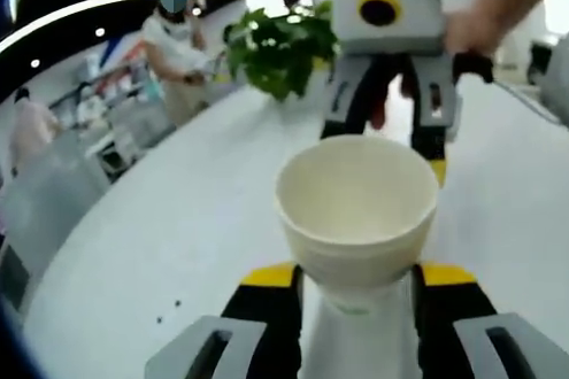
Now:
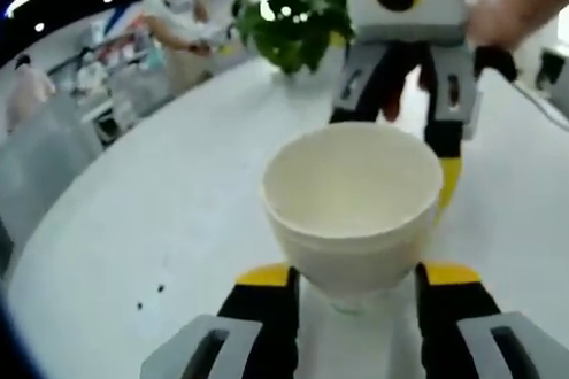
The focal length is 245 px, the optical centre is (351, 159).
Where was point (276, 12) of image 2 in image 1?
[260, 43]
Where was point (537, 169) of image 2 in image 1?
[520, 164]
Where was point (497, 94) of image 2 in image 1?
[478, 95]
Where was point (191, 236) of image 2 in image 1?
[201, 256]
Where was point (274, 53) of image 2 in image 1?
[263, 81]
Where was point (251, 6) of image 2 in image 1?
[236, 39]
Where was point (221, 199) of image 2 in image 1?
[225, 222]
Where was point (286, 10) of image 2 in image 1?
[270, 40]
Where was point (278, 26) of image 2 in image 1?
[264, 56]
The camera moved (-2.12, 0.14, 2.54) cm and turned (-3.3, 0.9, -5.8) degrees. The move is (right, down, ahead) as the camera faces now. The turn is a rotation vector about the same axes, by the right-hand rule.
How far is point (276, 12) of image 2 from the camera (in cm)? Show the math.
Match in image 1: (260, 43)
Lens distortion: too large to triangulate
Depth ≈ 42.2 cm
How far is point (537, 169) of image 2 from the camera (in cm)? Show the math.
Match in image 1: (520, 164)
Lens distortion: too large to triangulate
Depth ≈ 25.9 cm
